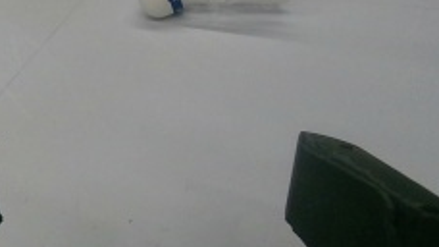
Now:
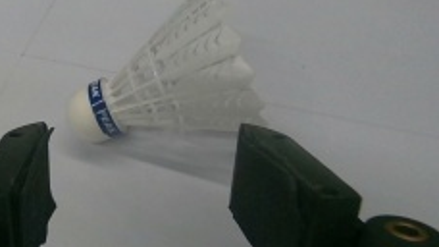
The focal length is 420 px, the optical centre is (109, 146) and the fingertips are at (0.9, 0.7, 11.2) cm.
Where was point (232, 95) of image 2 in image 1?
out of view
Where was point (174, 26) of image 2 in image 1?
out of view
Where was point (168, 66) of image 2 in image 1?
out of view
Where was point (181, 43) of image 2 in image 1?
out of view
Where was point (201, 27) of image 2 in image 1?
out of view
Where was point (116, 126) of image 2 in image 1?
[180, 0]
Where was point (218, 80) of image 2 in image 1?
out of view
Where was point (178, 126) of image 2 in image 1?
[227, 1]
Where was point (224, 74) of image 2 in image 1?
out of view
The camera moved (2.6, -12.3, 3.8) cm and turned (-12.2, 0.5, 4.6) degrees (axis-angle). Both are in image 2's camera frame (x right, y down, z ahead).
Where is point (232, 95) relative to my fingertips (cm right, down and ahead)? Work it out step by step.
Same point in image 1: out of view, so can't triangulate
Estimated depth: about 14.8 cm
Right of the camera = (x - centre x) * depth / focal length = (232 - 109) * 14.8 / 420 = 4.3 cm
Down from the camera = (y - centre y) * depth / focal length = (95 - 146) * 14.8 / 420 = -1.8 cm
Offset = (right, down, depth) - fingertips = (4.3, -1.8, 14.8) - (0.9, 0.7, 11.2) = (3.4, -2.5, 3.6) cm
Between the fingers? no
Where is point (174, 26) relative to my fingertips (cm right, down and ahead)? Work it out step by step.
Same point in image 1: out of view, so can't triangulate
Estimated depth: about 15.7 cm
Right of the camera = (x - centre x) * depth / focal length = (174 - 109) * 15.7 / 420 = 2.4 cm
Down from the camera = (y - centre y) * depth / focal length = (26 - 146) * 15.7 / 420 = -4.5 cm
Offset = (right, down, depth) - fingertips = (2.4, -4.5, 15.7) - (0.9, 0.7, 11.2) = (1.5, -5.2, 4.5) cm
Between the fingers? no
